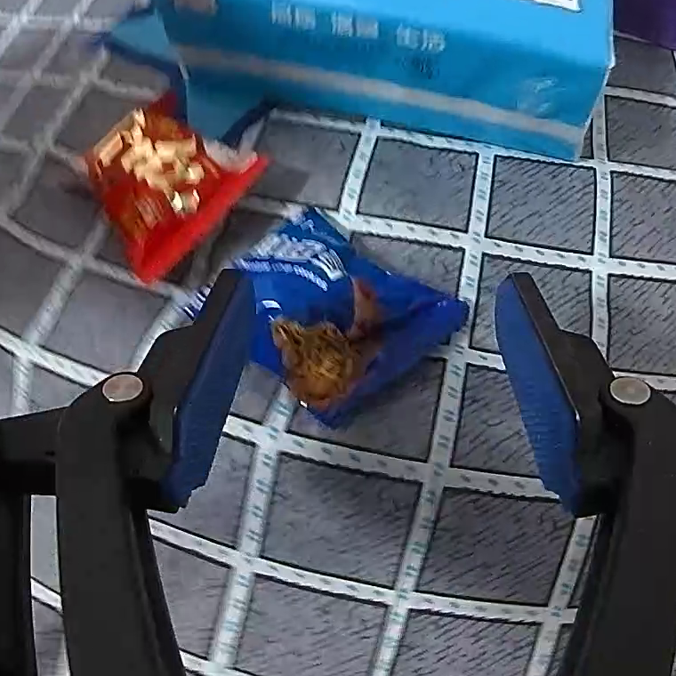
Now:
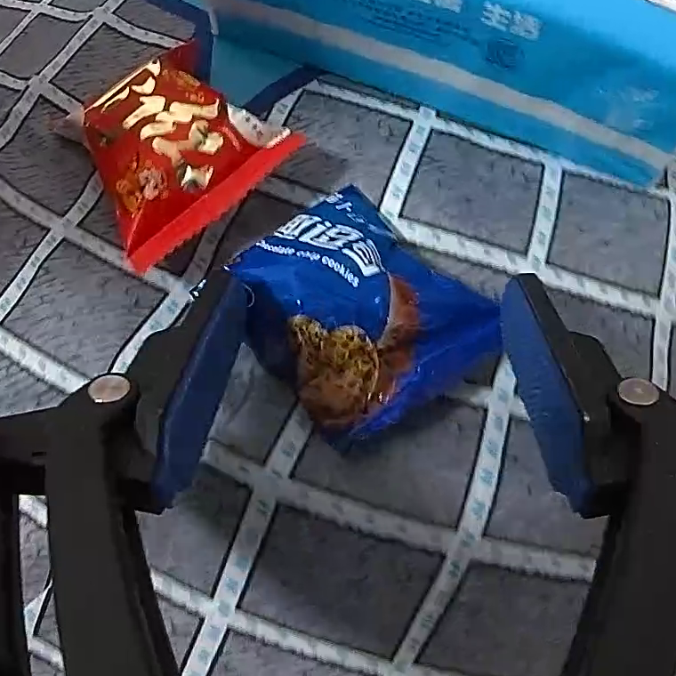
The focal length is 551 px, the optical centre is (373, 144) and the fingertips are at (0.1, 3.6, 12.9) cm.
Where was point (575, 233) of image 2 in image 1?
[509, 208]
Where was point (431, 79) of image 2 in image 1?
[371, 95]
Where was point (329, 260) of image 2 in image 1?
[300, 270]
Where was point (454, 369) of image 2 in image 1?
[416, 347]
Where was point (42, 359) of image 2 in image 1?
[77, 367]
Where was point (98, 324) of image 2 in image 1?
[121, 333]
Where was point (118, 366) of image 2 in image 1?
[133, 365]
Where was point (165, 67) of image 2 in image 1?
[148, 114]
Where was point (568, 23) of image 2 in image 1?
[468, 34]
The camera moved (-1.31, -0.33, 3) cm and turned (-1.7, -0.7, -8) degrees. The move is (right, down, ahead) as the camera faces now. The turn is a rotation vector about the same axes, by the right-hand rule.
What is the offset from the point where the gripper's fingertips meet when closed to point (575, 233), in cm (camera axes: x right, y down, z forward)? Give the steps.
Same point in image 1: (509, 208)
Lens distortion: too large to triangulate
Depth ≈ 14.8 cm
Right of the camera ≈ 5.7 cm
Down from the camera ≈ 2.5 cm
Offset = (right, down, depth) - fingertips = (5.7, 2.5, 14.8) - (0.1, 3.6, 12.9) = (5.6, -1.1, 1.9) cm
Between the fingers? no
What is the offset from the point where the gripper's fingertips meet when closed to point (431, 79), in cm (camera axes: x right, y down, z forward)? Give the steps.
Same point in image 1: (371, 95)
Lens distortion: small
Corrected for the turn = (371, 95) rotated by (1.7, 0.7, 8) degrees = (386, 79)
Parallax in x = 386 - 431 = -45 px
Pixels from centre = 386 - 373 = 13 px
Depth = (focal length * move right - pixels from centre * move ahead) / parallax = (551 * (-1.31) - 13 * 3) / (-45) = (-721.81 - 39) / (-45) = -760.81 / (-45) = 16.9 cm
Right of the camera = (x - centre x) * depth / focal length = (431 - 373) * 16.9 / 551 = 1.8 cm
Down from the camera = (y - centre y) * depth / focal length = (79 - 144) * 16.9 / 551 = -2.0 cm
Offset = (right, down, depth) - fingertips = (1.8, -2.0, 16.9) - (0.1, 3.6, 12.9) = (1.7, -5.6, 4.0) cm
Between the fingers? no
